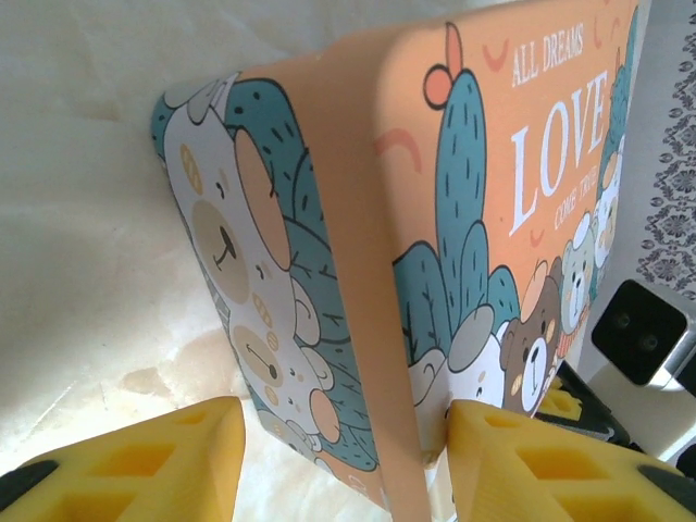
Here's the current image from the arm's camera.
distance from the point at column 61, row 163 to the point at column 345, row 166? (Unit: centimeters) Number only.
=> 6.8
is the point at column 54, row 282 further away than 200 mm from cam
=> No.
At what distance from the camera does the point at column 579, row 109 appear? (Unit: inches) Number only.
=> 4.9
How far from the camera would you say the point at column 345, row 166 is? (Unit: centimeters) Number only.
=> 6.5
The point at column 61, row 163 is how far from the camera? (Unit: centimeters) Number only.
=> 9.2
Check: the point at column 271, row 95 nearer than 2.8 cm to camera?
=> No.
